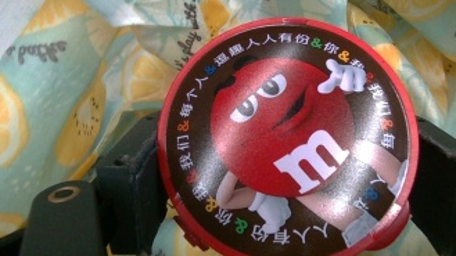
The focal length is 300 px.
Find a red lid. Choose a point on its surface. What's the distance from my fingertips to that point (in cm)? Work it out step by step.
Where the fingertips would meet: pixel (279, 129), depth: about 11.4 cm
Red lid: pixel (287, 133), depth: about 6.4 cm
Ahead = object depth - fingertip depth = 6.4 - 11.4 = -5.0 cm
Right of the fingertips: about -0.2 cm
Down from the fingertips: about -0.2 cm
Straight-line distance = sqrt(ahead^2 + right^2 + down^2) = sqrt((-5.0)^2 + (-0.2)^2 + (-0.2)^2) = 5.0 cm
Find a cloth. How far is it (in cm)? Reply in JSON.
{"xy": [89, 17], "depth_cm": 9.1}
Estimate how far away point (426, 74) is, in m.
0.138
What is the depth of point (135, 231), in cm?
6.8
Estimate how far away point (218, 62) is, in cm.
7.0
